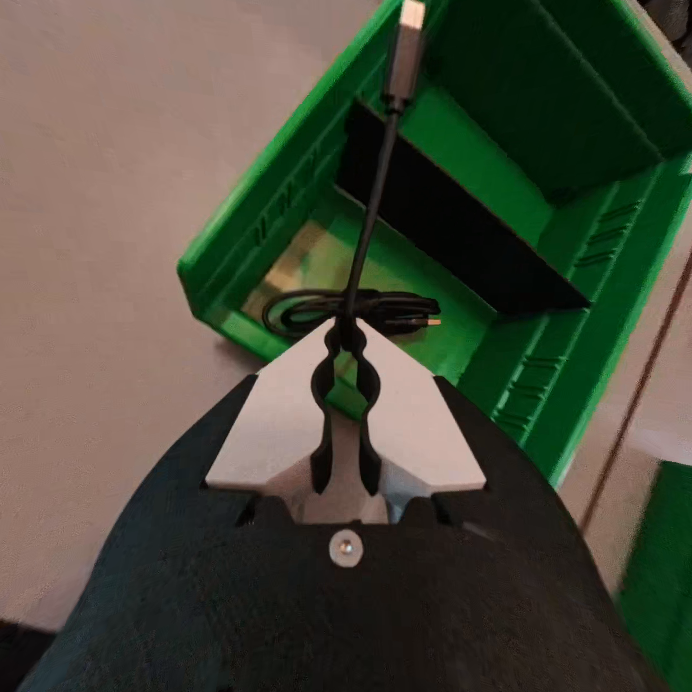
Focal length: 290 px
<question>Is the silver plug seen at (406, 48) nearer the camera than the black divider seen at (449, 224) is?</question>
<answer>Yes.</answer>
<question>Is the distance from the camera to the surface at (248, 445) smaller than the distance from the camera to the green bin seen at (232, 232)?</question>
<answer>Yes.</answer>
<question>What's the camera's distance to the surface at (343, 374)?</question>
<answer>About 22.9 cm from the camera.</answer>
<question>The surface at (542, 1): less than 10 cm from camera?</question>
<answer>No.</answer>
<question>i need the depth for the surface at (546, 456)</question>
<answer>I'd say 16.6 cm.</answer>
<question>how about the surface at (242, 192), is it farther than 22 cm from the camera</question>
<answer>No.</answer>
